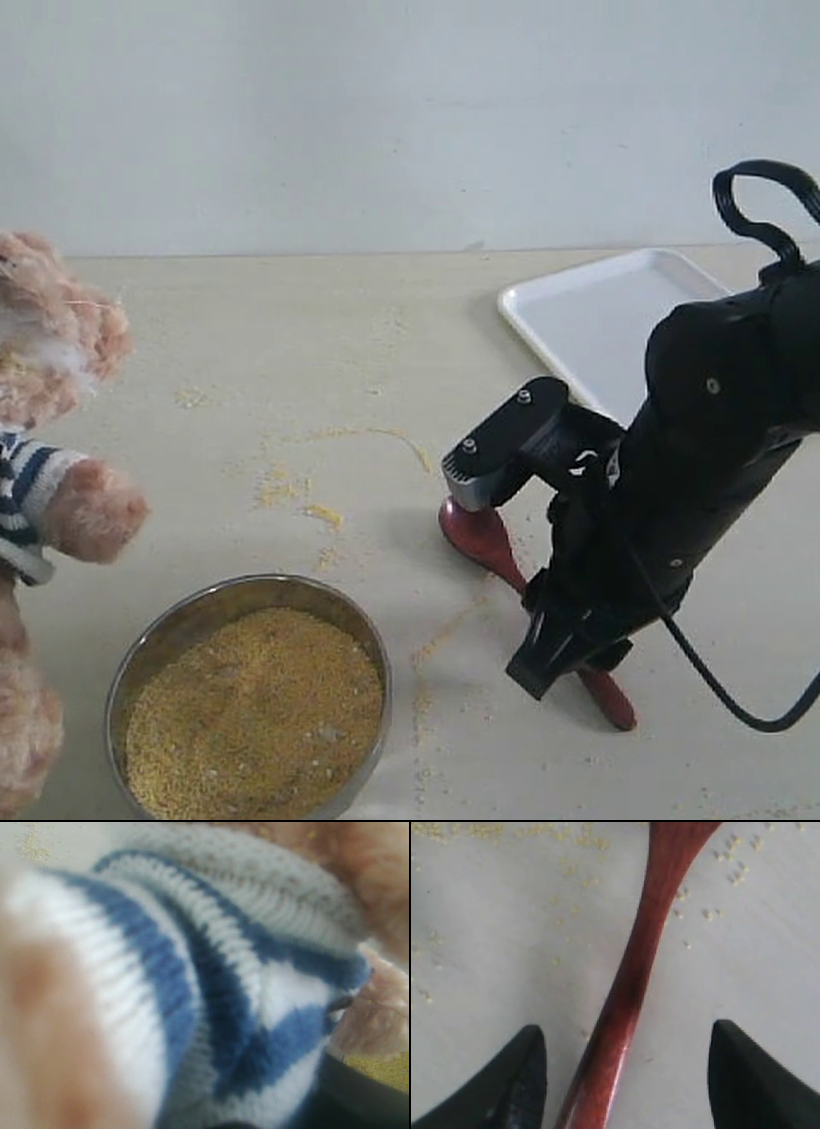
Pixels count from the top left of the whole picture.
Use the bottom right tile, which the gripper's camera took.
The TCP must translate sideways to align with the wooden spoon at (652, 908), by 9 mm right.
The axial distance from the jaws to the wooden spoon at (652, 908) is 29 mm.
